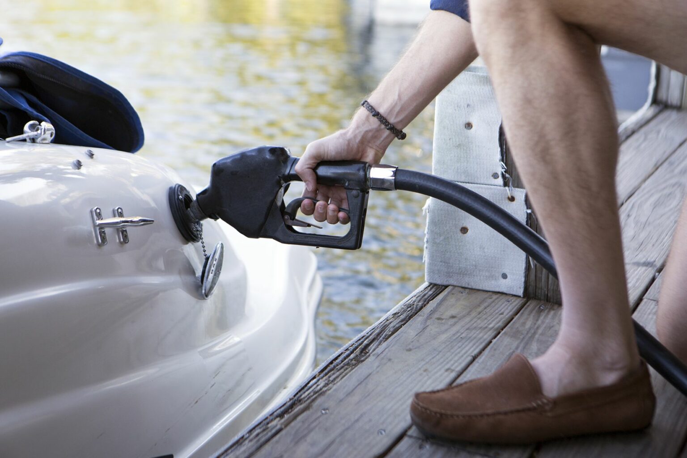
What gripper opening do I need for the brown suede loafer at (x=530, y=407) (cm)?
8.9 cm.
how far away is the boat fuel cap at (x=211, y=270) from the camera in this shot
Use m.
1.662 m.
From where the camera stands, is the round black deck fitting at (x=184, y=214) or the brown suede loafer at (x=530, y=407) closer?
The brown suede loafer.
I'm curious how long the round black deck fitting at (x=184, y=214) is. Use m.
0.082 m.
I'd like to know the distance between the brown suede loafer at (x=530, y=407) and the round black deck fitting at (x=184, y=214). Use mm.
592 mm.
